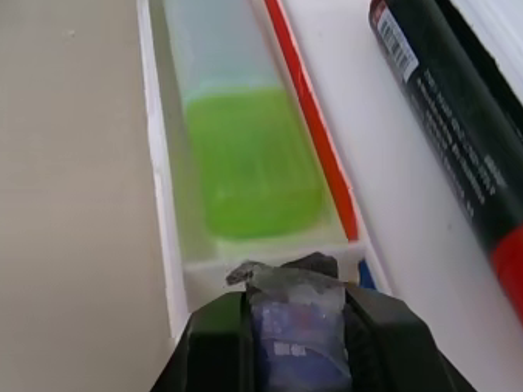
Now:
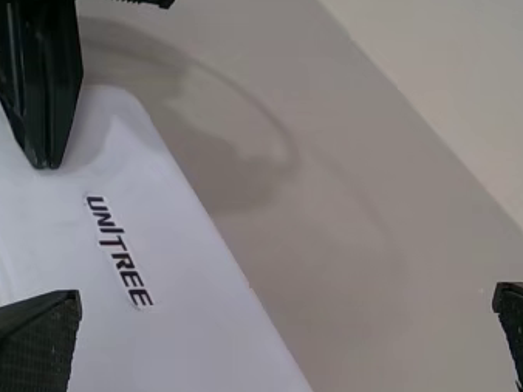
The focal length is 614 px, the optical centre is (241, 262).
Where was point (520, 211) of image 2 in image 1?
out of view
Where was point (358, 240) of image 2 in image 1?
out of view
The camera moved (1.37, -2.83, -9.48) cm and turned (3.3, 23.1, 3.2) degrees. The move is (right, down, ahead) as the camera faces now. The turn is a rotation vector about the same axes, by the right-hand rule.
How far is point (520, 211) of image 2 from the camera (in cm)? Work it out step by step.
In image 1: out of view, so can't triangulate
Estimated depth ≈ 37.3 cm
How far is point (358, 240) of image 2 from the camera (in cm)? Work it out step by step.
In image 1: out of view, so can't triangulate
Estimated depth ≈ 31.2 cm
